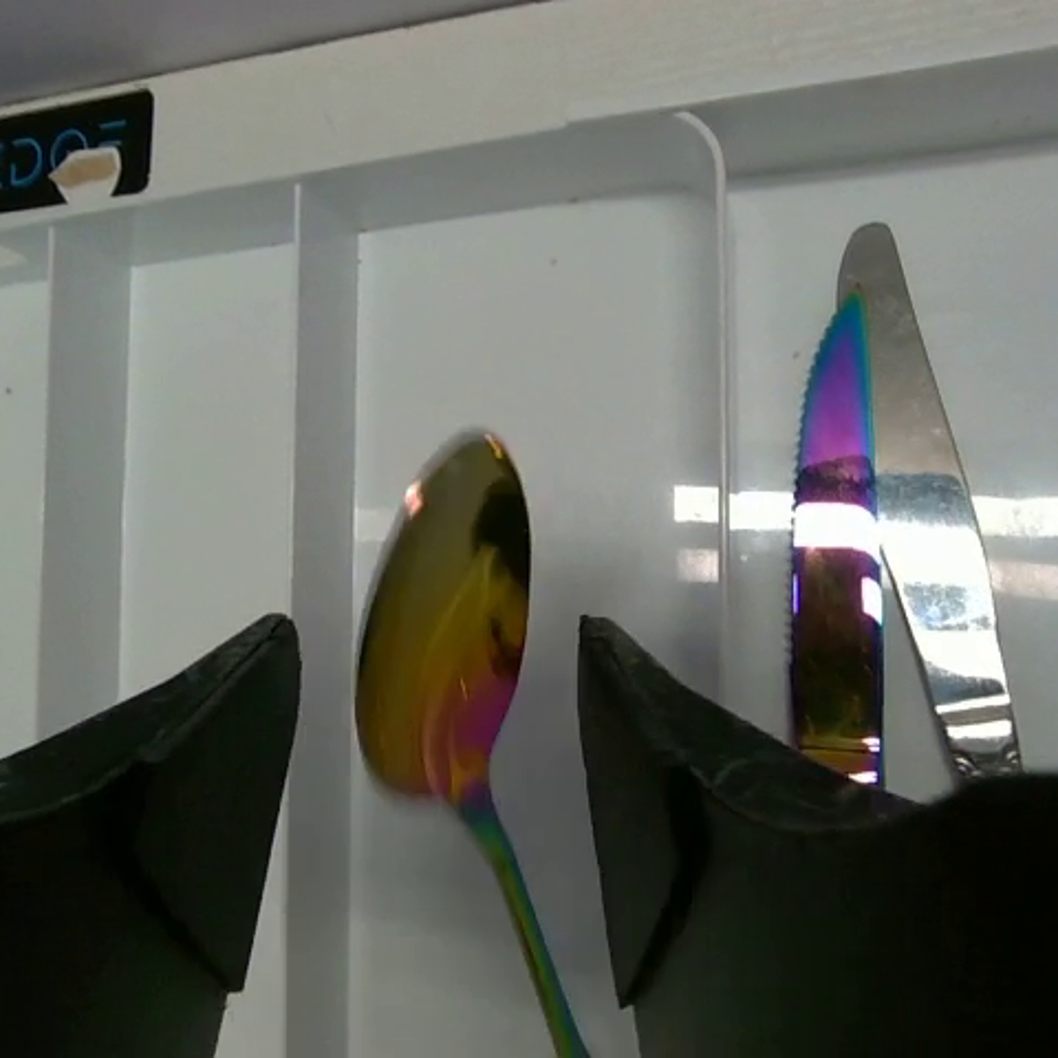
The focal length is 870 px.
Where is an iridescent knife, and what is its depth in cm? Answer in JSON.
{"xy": [836, 552], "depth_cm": 19.5}
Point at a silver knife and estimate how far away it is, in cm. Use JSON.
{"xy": [935, 574], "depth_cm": 18.9}
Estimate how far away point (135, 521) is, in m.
0.265
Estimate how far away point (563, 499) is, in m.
0.219
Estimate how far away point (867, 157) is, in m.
0.197
